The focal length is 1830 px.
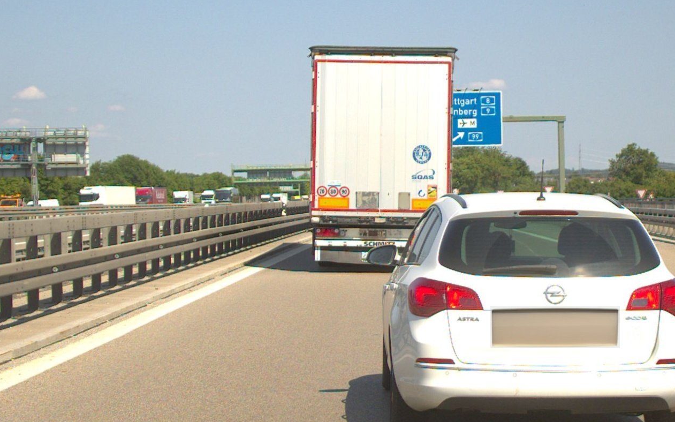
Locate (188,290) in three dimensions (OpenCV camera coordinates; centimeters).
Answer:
(-210, 111, 2577)

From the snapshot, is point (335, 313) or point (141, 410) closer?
point (141, 410)

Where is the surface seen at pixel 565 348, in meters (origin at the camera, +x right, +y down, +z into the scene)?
(1.17, 0.70, 9.42)

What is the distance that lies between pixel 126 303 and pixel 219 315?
1.41 meters

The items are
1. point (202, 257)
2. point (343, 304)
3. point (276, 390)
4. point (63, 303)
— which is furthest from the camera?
point (202, 257)

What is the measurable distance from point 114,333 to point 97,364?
308cm

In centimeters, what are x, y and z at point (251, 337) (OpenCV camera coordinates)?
(-86, 126, 1837)

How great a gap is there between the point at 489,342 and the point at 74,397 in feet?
15.3

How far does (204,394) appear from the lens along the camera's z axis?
13386mm

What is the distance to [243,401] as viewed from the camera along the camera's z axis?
12983 millimetres

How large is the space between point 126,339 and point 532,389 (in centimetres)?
935

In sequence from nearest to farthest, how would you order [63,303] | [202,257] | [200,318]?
[200,318], [63,303], [202,257]

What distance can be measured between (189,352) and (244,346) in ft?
2.82

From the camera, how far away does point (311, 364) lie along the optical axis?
619 inches

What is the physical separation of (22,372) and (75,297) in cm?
759

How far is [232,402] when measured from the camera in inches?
513

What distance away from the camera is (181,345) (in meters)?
17.5

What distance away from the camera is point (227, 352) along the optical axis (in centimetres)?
1699

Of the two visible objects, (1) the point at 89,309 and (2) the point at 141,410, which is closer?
(2) the point at 141,410

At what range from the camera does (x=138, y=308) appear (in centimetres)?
2169

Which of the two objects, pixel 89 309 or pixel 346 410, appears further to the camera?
pixel 89 309

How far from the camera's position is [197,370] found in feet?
50.0

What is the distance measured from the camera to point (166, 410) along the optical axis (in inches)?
492
